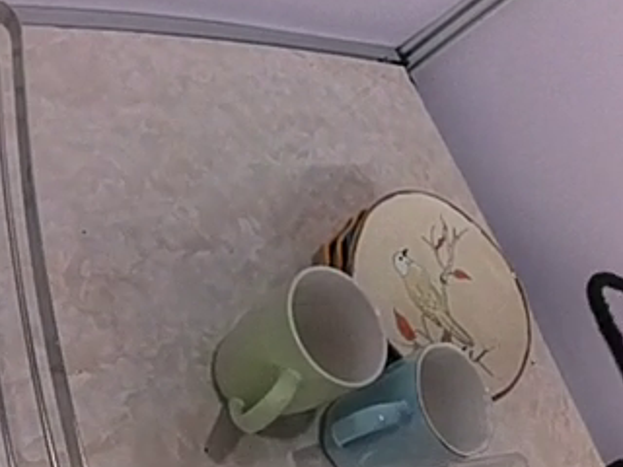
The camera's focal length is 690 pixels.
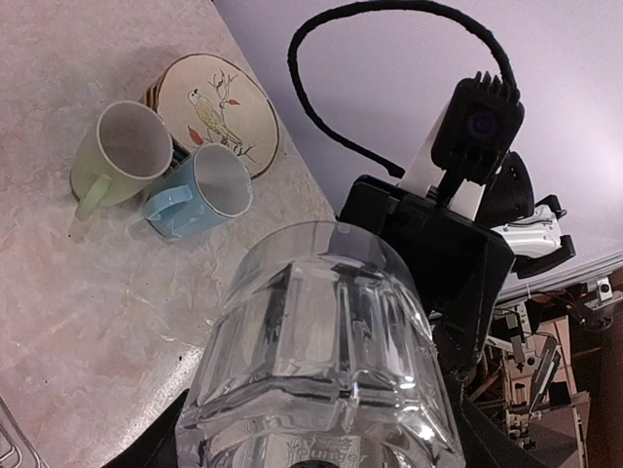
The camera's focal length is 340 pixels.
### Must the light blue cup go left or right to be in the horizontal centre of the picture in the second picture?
Right

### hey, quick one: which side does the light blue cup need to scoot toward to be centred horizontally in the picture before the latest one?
Left

